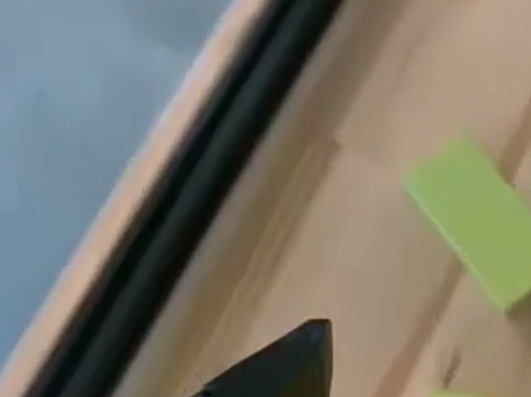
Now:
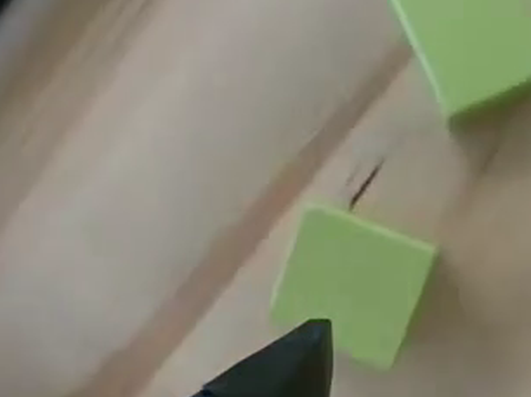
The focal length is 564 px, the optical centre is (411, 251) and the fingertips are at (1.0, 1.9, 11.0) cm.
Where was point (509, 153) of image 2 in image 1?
out of view
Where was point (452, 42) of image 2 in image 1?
[493, 259]
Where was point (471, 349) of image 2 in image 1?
out of view
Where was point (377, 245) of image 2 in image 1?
out of view
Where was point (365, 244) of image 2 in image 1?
out of view
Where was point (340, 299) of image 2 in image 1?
out of view
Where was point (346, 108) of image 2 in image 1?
[426, 316]
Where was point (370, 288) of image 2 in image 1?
out of view
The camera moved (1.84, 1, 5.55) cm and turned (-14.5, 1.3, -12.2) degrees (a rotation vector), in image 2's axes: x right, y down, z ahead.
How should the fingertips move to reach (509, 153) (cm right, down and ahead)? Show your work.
Match in image 1: out of view, so can't triangulate
Estimated depth: about 14.7 cm
Right of the camera = (x - centre x) * depth / focal length = (509 - 411) * 14.7 / 564 = 2.6 cm
Down from the camera = (y - centre y) * depth / focal length = (153 - 251) * 14.7 / 564 = -2.6 cm
From the fingertips = (right, down, depth) - fingertips = (2.6, -2.6, 14.7) - (1.0, 1.9, 11.0) = (1.6, -4.5, 3.7) cm
Would closing now pinch that exact spot? no
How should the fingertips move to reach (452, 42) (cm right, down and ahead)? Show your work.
Match in image 1: (493, 259)
Lens distortion: small
Corrected for the turn = (493, 259) rotated by (14.5, -1.3, 12.2) degrees = (494, 131)
Disparity in y = 131 - 42 = 89 px
Pixels from centre = 131 - 251 = -120 px
Depth = (focal length * move down - pixels from centre * move ahead) / disparity = (564 * 1 - (-120) * 5.55) / 89 = (564 - (-666)) / 89 = 1230 / 89 = 13.8 cm
Right of the camera = (x - centre x) * depth / focal length = (452 - 411) * 13.8 / 564 = 1.0 cm
Down from the camera = (y - centre y) * depth / focal length = (42 - 251) * 13.8 / 564 = -5.1 cm
From the fingertips = (right, down, depth) - fingertips = (1.0, -5.1, 13.8) - (1.0, 1.9, 11.0) = (0.0, -7.0, 2.8) cm
Would closing now pinch that exact spot? no
